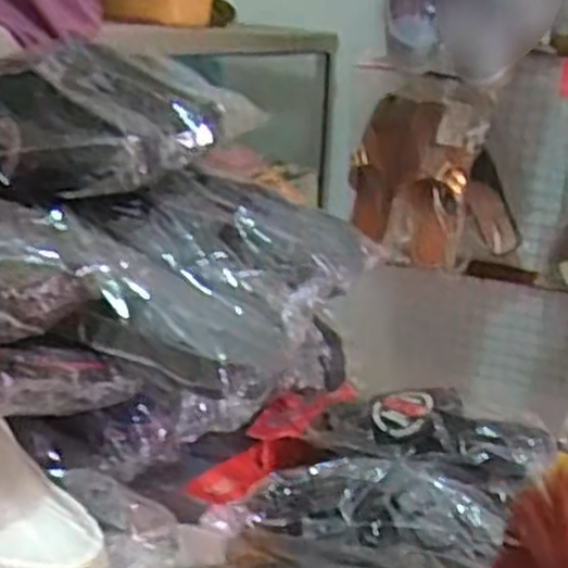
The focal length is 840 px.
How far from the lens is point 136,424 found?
2.058 feet

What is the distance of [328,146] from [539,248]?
0.447m

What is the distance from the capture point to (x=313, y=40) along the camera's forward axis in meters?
1.568

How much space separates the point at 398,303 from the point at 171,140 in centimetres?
105.5

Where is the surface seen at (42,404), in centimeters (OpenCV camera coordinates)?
(-14.7, 7.5, 53.3)

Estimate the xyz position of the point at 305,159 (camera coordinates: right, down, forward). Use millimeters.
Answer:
(44, -225, 1609)

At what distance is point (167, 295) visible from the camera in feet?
1.933

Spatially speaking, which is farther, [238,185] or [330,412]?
[330,412]

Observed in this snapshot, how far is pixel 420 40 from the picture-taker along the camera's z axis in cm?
116.4

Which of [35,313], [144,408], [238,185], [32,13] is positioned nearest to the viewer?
[35,313]

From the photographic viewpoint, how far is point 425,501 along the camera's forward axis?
27.69 inches

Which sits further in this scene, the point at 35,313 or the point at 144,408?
the point at 144,408

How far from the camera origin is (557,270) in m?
1.334

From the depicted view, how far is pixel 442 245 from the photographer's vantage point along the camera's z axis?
4.409ft

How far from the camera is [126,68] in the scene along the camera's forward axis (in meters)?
0.732

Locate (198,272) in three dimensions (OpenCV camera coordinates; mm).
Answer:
(-60, -7, 620)

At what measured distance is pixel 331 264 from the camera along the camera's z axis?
0.698 meters

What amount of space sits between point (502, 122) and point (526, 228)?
191 mm

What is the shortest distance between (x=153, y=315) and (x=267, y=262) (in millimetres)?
109

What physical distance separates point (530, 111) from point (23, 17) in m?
0.895

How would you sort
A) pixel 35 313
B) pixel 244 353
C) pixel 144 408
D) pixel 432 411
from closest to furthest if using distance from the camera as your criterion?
pixel 35 313
pixel 244 353
pixel 144 408
pixel 432 411

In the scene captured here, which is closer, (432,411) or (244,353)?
(244,353)

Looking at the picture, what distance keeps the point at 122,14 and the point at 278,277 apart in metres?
0.634
